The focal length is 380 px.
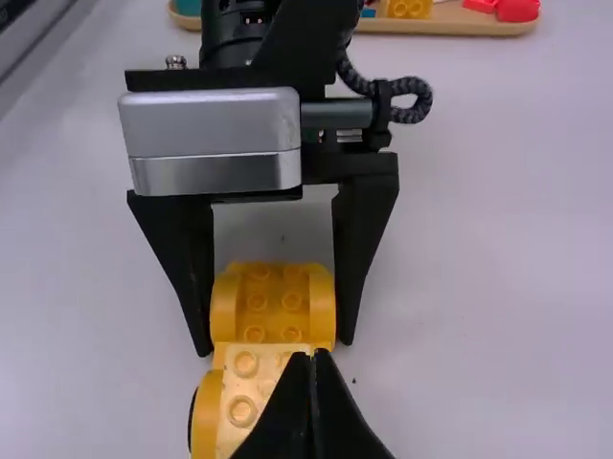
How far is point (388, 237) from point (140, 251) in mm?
145

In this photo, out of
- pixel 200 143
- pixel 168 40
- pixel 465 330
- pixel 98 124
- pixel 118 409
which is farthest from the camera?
pixel 168 40

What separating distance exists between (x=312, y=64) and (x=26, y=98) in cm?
30.4

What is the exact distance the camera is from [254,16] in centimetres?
15.2

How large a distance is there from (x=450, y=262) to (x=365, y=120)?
0.374 ft

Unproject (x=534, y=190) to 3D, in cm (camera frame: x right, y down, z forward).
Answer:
(15.1, -2.9, 24.8)

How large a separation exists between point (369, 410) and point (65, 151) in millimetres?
264

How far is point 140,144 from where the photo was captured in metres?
0.107

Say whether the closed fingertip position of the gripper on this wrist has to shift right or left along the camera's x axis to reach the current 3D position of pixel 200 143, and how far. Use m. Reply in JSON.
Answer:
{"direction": "left", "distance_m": 0.031}

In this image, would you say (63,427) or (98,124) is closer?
(63,427)

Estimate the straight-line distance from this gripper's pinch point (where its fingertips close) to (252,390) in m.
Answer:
0.055

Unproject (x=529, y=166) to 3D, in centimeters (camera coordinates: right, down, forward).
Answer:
(15.6, -4.7, 26.2)

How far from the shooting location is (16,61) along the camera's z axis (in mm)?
317

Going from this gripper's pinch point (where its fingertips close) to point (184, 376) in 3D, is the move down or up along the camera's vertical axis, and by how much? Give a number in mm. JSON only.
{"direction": "down", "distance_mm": 32}

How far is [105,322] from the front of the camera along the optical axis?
0.191 meters

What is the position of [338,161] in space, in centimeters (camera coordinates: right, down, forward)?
(1.2, -2.8, 14.6)

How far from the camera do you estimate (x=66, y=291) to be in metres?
0.201

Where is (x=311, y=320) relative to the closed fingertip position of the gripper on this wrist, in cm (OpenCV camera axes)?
(0.1, 0.3, 7.0)

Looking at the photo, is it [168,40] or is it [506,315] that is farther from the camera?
[168,40]

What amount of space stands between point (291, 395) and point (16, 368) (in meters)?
0.177

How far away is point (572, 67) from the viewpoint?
0.341 meters

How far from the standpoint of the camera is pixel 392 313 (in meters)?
0.195

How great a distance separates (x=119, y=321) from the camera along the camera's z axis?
7.54 inches

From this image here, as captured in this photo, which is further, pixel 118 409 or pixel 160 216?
pixel 118 409

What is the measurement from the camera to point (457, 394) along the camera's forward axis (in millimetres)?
171

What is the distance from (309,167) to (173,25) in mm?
332

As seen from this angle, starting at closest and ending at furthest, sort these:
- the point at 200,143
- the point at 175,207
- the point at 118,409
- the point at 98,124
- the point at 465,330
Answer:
1. the point at 200,143
2. the point at 175,207
3. the point at 118,409
4. the point at 465,330
5. the point at 98,124
